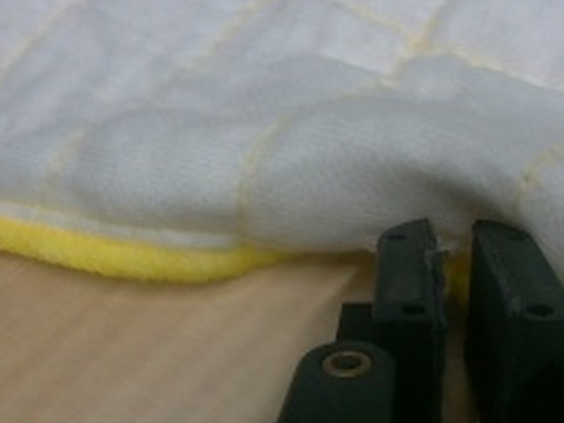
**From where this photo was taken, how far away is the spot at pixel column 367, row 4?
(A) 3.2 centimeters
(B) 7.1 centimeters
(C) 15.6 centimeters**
C

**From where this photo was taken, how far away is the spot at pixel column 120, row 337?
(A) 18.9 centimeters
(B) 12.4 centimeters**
B

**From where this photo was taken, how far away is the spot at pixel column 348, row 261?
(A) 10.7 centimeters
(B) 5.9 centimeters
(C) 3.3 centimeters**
A

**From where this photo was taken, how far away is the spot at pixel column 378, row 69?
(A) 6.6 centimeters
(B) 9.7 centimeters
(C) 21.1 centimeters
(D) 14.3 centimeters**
D

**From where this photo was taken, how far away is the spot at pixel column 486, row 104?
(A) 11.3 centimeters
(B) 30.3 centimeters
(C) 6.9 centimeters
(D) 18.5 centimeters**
A

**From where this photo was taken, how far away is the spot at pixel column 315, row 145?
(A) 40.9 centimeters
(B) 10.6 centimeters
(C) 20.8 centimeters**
B

